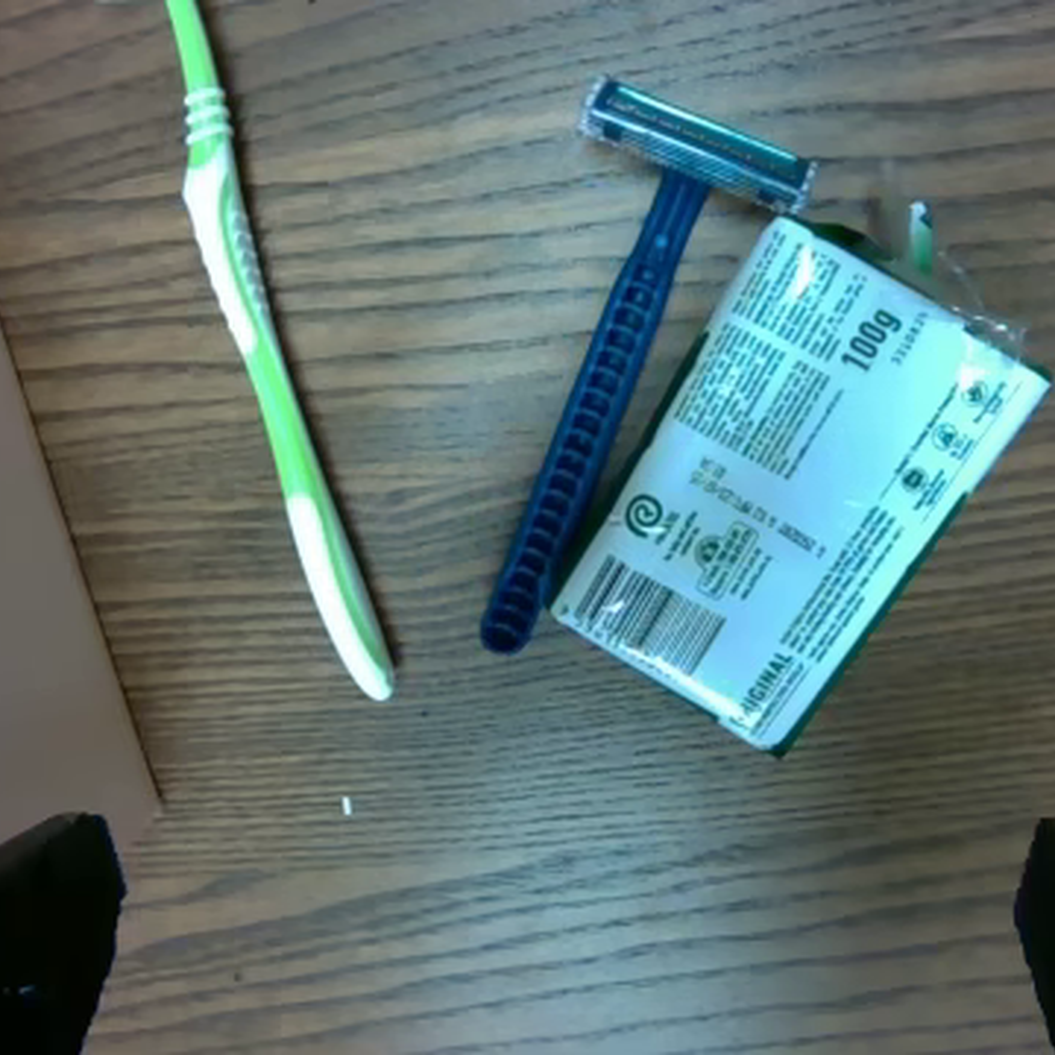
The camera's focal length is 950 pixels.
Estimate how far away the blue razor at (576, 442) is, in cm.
18.9
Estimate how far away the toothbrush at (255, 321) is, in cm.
19.8
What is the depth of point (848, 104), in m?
0.182
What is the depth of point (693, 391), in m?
0.171
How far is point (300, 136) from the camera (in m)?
0.194
